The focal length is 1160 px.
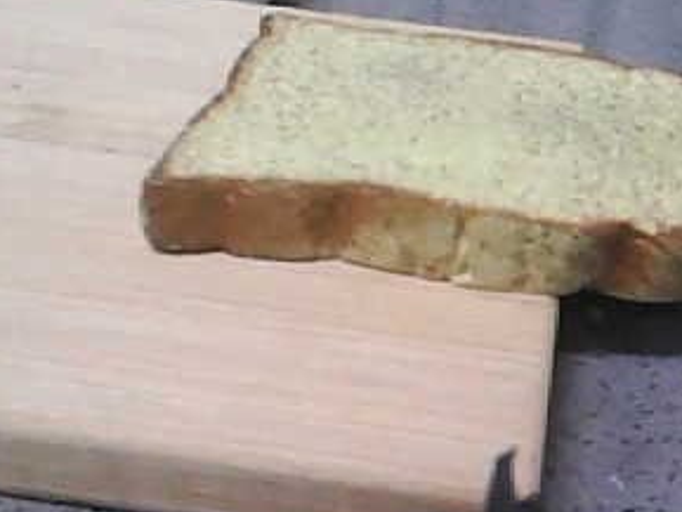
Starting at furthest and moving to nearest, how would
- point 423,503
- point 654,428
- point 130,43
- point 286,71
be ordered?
1. point 130,43
2. point 286,71
3. point 654,428
4. point 423,503

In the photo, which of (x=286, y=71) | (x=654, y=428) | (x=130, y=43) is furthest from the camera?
(x=130, y=43)

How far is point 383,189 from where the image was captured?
25.9cm

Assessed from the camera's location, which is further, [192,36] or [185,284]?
[192,36]

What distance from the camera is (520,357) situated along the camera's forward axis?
0.23 meters

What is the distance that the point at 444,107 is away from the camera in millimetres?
303

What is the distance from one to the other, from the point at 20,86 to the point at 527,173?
15.5 cm

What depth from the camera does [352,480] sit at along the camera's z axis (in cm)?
20.2

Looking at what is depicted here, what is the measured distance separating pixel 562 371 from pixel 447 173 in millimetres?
53

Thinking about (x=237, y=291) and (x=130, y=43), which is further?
(x=130, y=43)

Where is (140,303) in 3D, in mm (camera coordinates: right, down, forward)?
(-41, 10, 247)

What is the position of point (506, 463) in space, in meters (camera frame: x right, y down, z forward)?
(0.029, 0.037, 0.204)

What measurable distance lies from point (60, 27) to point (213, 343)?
0.18m

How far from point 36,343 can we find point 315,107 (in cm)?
10.0

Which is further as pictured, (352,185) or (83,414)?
(352,185)

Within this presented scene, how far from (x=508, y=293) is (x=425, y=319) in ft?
0.08

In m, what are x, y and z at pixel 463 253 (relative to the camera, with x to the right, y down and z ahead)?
(0.027, -0.001, 0.256)

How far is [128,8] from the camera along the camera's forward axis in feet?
1.33

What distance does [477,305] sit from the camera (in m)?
0.25

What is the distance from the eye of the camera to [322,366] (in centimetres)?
23.0

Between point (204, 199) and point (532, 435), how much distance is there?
0.302ft

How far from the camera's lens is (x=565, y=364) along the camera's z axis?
0.26 m

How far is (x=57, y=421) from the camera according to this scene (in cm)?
21.3
